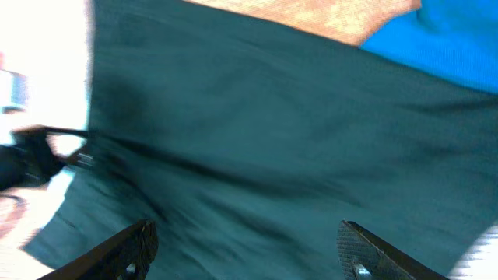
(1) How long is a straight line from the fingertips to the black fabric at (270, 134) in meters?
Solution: 0.205 m
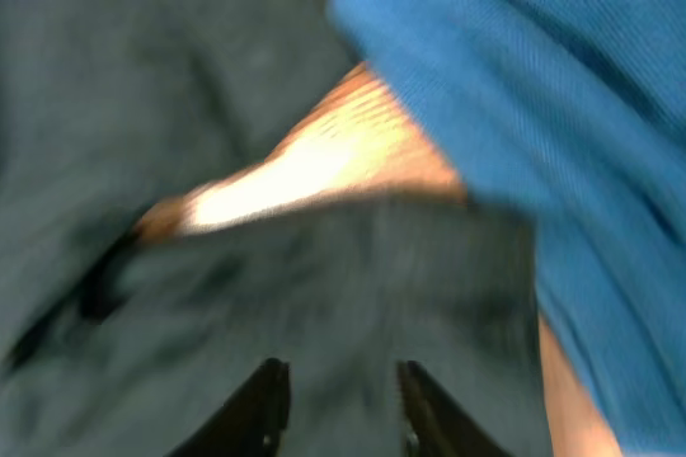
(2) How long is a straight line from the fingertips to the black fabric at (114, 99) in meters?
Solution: 0.159 m
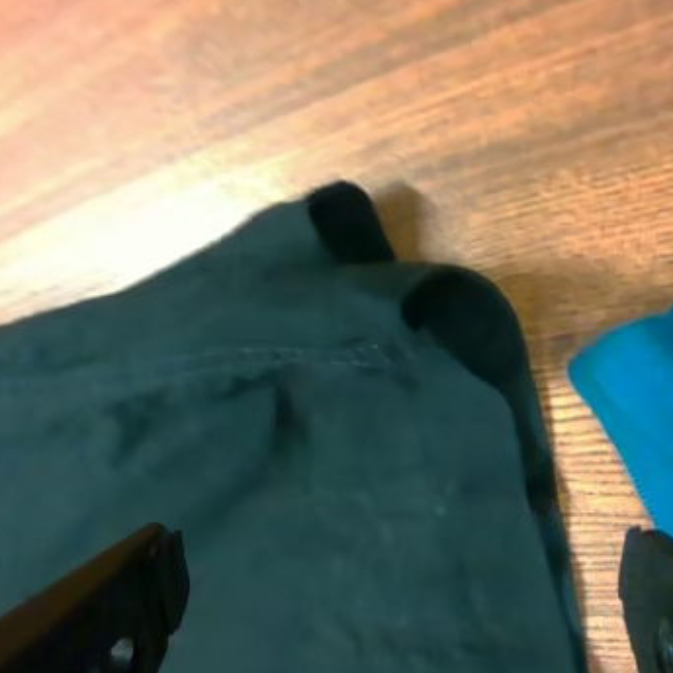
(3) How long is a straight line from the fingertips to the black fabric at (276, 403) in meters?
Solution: 0.137 m
